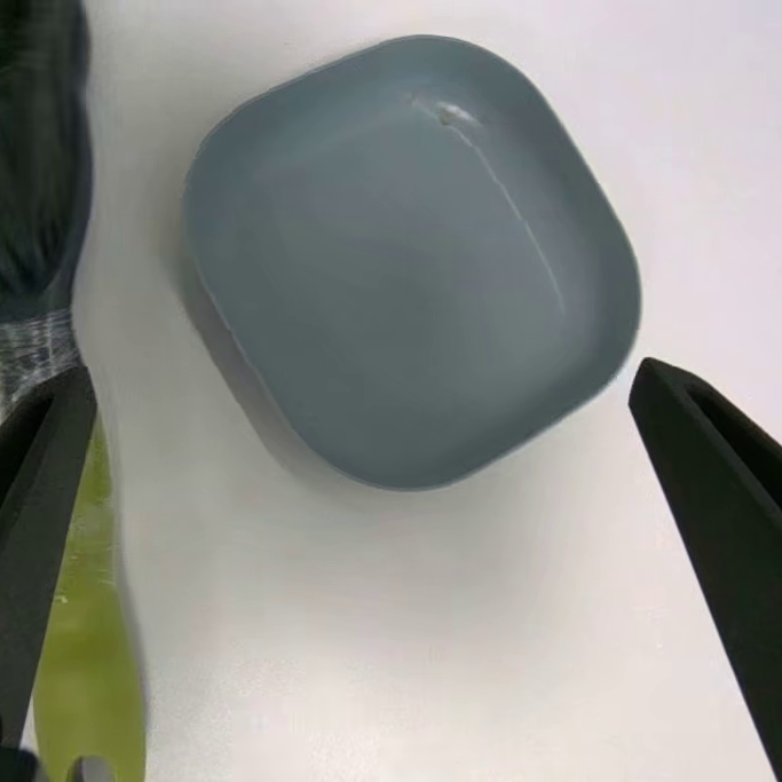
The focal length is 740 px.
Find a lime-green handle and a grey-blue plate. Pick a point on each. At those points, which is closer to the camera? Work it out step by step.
Lime-green handle: at (89, 688), depth ≈ 19.2 cm
Grey-blue plate: at (410, 250), depth ≈ 25.5 cm
Compare the depths: 19.2 < 25.5
Closer: lime-green handle
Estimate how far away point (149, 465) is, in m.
0.230
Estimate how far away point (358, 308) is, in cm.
24.8
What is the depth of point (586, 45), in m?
0.291
